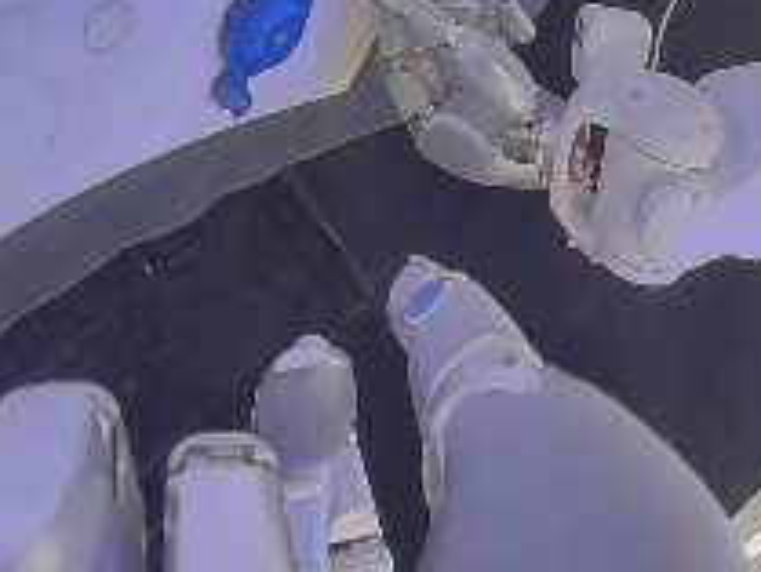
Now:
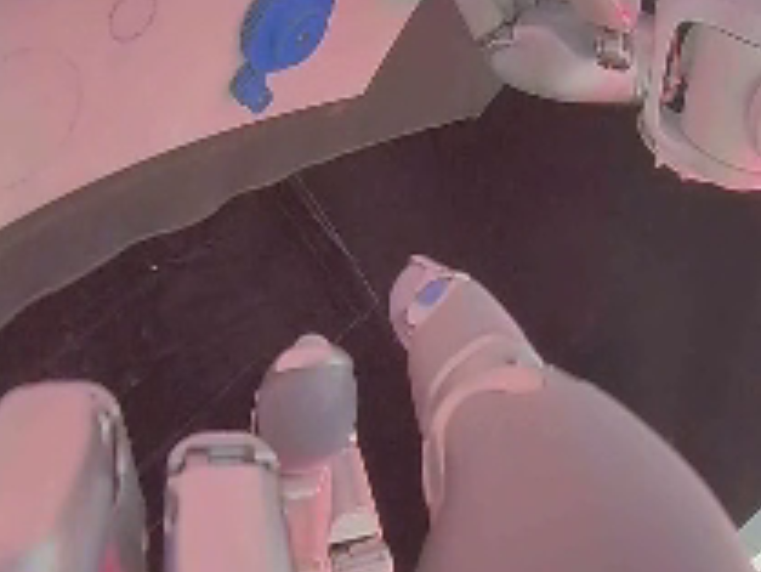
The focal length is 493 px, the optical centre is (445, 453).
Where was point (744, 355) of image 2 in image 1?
[743, 332]
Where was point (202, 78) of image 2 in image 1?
[181, 84]
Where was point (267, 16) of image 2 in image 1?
[244, 19]
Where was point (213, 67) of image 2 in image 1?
[192, 73]
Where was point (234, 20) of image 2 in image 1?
[212, 25]
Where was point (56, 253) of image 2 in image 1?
[44, 267]
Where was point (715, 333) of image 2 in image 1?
[713, 311]
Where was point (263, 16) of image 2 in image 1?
[241, 19]
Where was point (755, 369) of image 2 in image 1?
[755, 347]
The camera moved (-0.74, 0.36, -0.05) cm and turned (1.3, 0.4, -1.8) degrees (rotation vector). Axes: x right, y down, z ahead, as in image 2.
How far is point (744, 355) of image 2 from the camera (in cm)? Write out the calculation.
Same point in image 1: (743, 332)
Lens distortion: too large to triangulate
Depth ≈ 94.8 cm
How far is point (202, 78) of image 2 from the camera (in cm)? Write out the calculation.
Same point in image 1: (181, 84)
Lens distortion: too large to triangulate
Depth ≈ 23.2 cm
